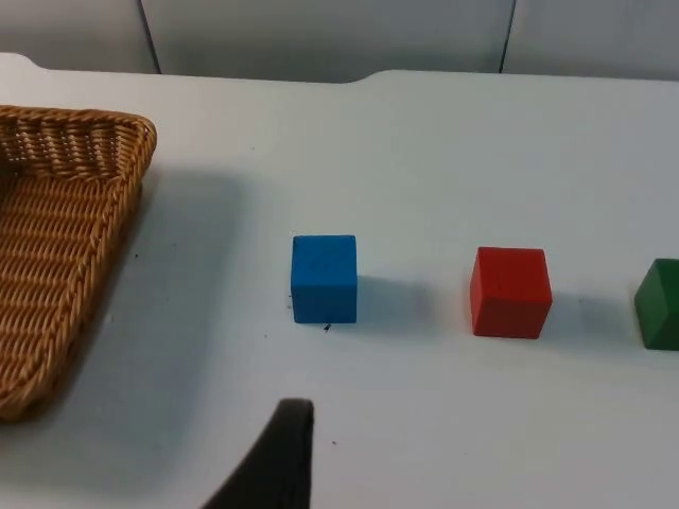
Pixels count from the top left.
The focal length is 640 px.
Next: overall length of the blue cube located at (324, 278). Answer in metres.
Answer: 0.07
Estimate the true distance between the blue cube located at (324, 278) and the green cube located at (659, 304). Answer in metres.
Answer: 0.24
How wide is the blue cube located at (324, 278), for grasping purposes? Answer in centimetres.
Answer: 5
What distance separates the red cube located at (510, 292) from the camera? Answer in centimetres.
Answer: 46
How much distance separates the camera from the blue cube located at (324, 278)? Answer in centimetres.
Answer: 47
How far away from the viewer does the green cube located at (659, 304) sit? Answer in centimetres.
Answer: 47
